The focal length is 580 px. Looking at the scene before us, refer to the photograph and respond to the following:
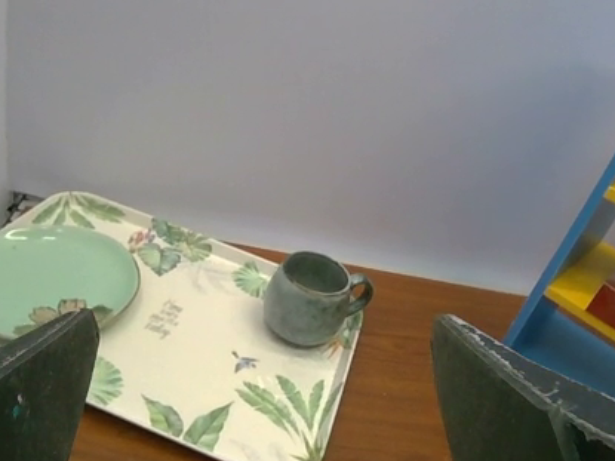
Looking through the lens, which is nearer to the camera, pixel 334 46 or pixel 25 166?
pixel 334 46

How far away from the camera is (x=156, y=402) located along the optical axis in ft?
1.829

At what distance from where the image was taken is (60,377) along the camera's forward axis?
0.122 metres

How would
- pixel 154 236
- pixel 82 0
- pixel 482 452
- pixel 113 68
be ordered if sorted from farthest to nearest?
pixel 154 236, pixel 113 68, pixel 82 0, pixel 482 452

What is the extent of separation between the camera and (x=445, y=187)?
2.722ft

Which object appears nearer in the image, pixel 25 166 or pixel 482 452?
pixel 482 452

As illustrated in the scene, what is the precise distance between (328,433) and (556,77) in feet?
1.745

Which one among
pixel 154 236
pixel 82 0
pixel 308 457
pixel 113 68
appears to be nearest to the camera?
pixel 308 457

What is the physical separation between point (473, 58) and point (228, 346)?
46.6cm

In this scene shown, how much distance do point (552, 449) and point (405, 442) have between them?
1.841 feet

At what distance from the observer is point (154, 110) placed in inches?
29.69

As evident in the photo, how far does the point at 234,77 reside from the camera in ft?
2.409

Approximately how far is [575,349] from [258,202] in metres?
0.487

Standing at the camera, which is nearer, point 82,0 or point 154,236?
point 82,0

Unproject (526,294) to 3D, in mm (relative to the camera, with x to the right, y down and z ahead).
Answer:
(353, 103, 937)

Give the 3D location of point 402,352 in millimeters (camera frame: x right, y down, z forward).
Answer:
(118, 152, 724)

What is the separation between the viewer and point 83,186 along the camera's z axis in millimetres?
809

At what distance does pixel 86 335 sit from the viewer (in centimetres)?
13.8

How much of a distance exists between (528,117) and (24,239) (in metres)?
0.662

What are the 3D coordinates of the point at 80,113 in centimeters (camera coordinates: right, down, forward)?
(-29.9, -15.4, 75.2)

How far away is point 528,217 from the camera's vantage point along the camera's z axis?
0.862 metres

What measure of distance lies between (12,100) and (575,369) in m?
0.818

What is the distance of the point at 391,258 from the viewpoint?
89.1 centimetres
